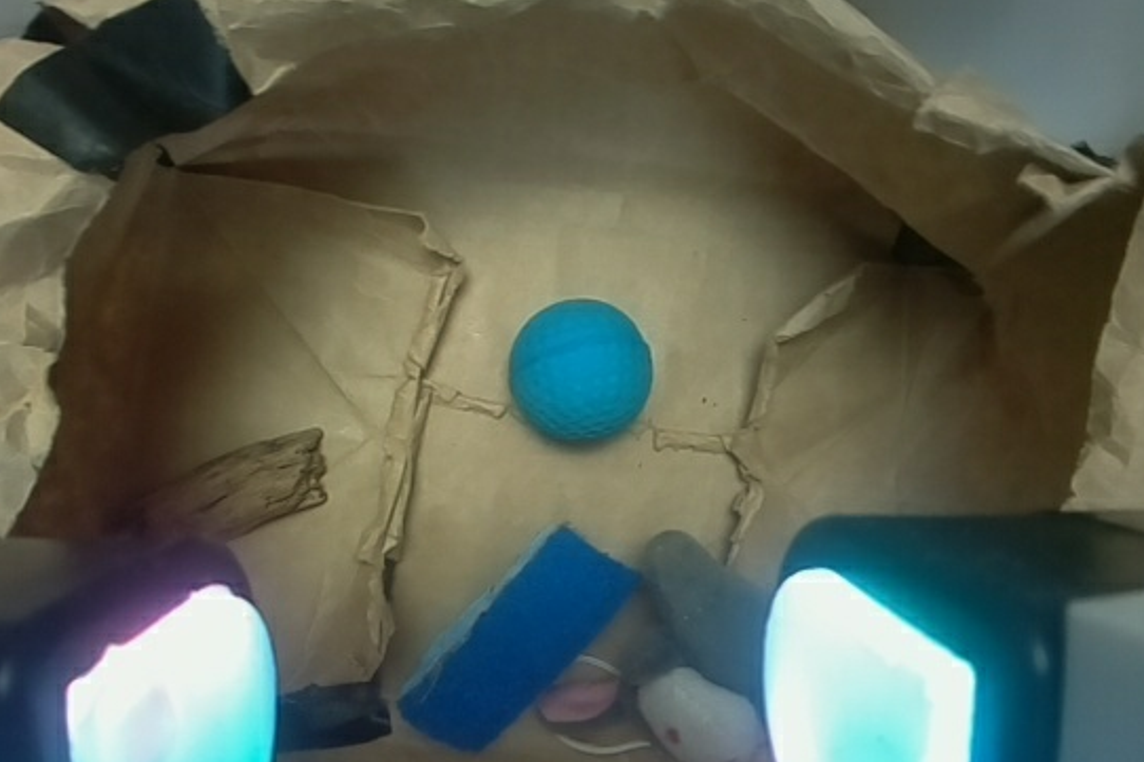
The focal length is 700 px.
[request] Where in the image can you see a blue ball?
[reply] (583,372)
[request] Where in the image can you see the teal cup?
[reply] Not found.
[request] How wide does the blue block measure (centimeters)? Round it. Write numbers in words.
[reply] Three centimetres.
